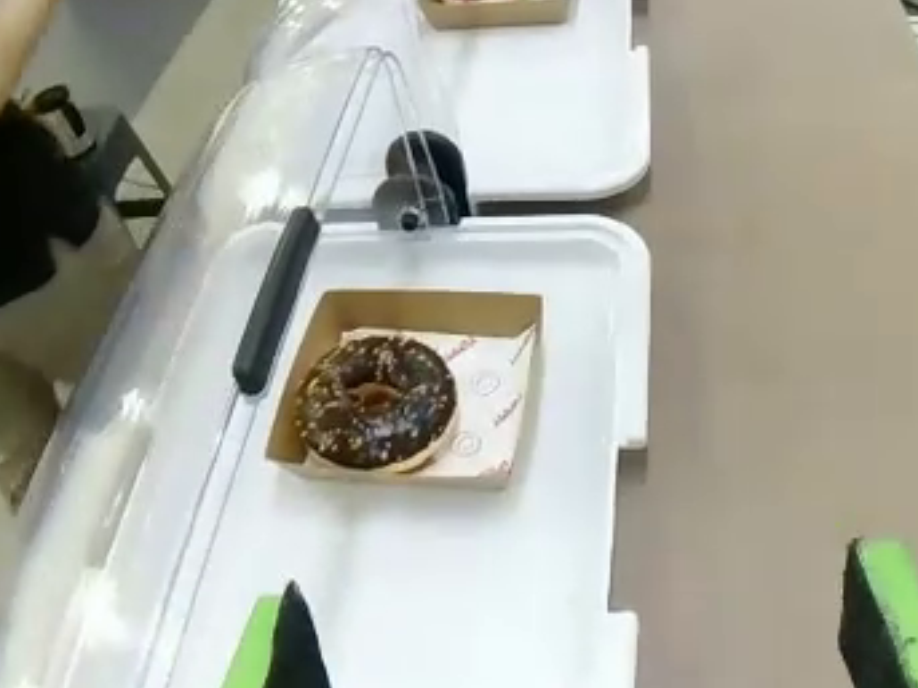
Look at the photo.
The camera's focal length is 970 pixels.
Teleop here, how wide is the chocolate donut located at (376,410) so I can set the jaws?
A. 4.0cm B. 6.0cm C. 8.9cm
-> C.
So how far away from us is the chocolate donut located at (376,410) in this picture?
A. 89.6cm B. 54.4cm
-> B.
